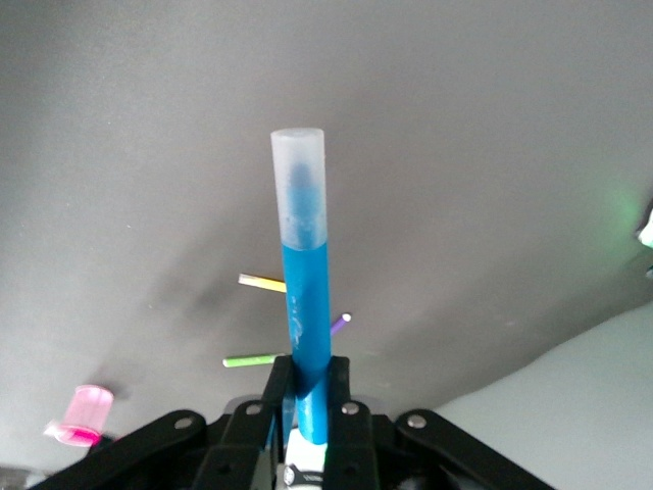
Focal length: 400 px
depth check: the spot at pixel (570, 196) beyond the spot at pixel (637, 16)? Yes
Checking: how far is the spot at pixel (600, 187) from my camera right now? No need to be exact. Approx. 573mm
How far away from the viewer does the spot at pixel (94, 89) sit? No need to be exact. Approx. 443mm
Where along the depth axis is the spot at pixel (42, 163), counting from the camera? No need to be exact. Approx. 506mm
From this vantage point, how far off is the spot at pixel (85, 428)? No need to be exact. Approx. 883mm
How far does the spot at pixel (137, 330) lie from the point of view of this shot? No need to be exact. Approx. 769mm
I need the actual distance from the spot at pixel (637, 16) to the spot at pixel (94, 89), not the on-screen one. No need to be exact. Approx. 596mm
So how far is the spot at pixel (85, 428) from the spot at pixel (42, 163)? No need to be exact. Approx. 666mm
